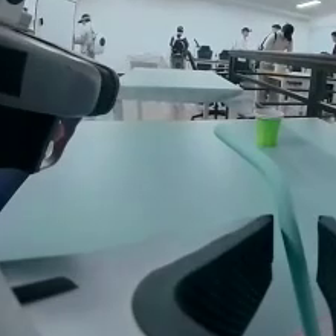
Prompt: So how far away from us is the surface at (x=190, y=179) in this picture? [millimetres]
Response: Approximately 474 mm.

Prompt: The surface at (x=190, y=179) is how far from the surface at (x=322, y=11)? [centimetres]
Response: My estimate is 614.4 cm.

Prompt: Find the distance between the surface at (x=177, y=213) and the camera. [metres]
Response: I'd say 0.390 m.

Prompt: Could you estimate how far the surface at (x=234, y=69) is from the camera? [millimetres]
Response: That's 2209 mm.

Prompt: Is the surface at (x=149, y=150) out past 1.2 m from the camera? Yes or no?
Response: no

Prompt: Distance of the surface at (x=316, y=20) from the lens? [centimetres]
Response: It's roughly 410.1 cm from the lens.

